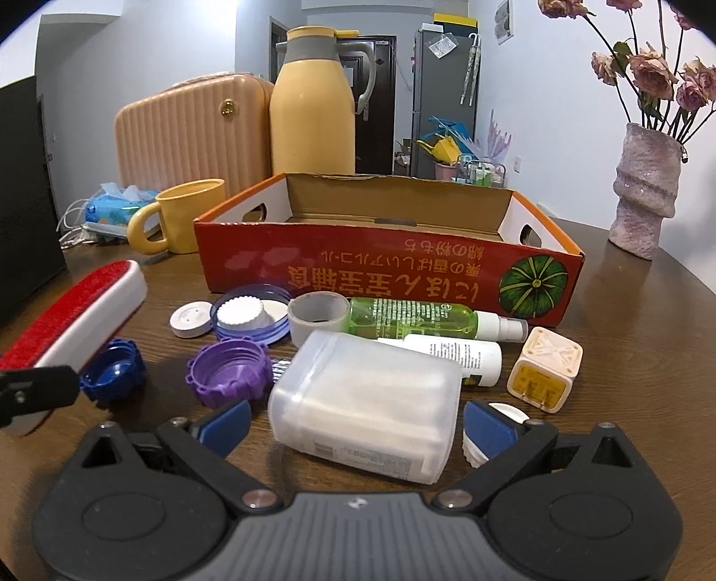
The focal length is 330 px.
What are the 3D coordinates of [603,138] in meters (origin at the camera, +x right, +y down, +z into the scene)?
(0.814, -0.617, 0.756)

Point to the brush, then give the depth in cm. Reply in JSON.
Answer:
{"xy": [76, 313], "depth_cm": 12.0}

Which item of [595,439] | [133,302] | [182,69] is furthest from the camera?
[182,69]

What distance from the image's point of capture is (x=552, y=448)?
0.076 meters

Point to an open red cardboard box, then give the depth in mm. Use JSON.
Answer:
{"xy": [389, 269], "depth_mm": 248}

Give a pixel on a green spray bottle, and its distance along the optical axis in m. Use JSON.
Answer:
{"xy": [415, 320], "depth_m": 0.214}

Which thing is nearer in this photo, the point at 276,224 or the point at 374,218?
the point at 276,224

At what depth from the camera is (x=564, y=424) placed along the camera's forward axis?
0.173 metres

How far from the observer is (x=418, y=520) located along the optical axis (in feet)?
0.163

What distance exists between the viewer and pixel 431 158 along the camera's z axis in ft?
8.574

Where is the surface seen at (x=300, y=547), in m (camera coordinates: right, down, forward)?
(-0.009, 0.035, 0.043)

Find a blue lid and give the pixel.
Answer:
(262, 334)

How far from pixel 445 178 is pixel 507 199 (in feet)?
7.403

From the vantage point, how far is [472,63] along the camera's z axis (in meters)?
2.089

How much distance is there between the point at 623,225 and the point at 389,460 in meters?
0.612

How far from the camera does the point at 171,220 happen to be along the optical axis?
347 millimetres

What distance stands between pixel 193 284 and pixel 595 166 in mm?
1221

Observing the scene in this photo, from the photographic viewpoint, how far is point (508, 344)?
23.5cm

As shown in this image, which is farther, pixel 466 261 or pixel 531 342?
pixel 466 261

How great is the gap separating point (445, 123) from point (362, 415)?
9.194ft

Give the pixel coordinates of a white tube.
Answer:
(452, 354)

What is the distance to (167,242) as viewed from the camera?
371mm

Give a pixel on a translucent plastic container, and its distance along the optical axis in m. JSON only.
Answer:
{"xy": [368, 402], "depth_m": 0.144}
